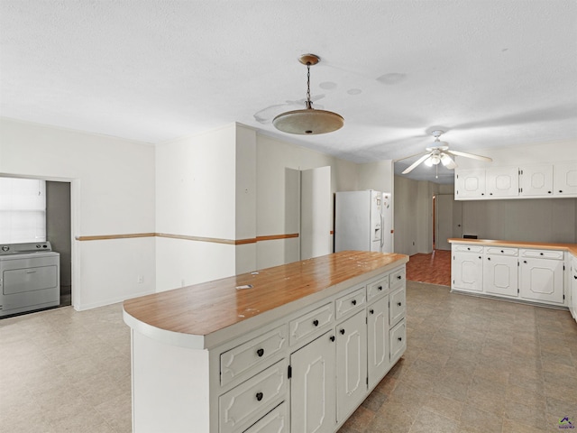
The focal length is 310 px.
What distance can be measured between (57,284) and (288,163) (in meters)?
3.75

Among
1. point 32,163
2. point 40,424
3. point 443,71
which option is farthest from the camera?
point 32,163

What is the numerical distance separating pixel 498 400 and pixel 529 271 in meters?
2.93

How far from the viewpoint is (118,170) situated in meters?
4.57

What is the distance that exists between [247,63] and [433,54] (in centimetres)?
134

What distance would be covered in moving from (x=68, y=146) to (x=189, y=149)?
1.54 m

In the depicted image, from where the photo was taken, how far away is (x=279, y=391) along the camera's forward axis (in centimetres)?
138

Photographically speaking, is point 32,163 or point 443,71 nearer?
point 443,71

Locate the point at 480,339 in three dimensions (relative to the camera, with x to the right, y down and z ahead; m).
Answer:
(2.03, 1.30, 3.23)

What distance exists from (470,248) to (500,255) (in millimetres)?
410

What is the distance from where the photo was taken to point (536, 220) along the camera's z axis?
5.31m

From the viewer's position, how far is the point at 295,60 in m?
2.26

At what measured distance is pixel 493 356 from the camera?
2.86 m

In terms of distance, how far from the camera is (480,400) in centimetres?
221

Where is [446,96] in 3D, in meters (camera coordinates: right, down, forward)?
(1.51, -1.14, 2.92)

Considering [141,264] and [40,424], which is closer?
[40,424]

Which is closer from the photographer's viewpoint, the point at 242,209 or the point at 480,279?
the point at 242,209

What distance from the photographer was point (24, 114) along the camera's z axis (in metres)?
3.46

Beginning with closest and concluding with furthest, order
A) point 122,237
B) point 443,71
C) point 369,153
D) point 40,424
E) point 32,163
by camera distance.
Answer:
point 40,424 < point 443,71 < point 32,163 < point 122,237 < point 369,153

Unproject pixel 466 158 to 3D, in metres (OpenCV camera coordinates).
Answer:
(3.03, -0.99, 5.21)

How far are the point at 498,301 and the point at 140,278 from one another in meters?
5.46

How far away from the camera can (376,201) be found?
523cm

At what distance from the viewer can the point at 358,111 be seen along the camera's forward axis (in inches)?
132
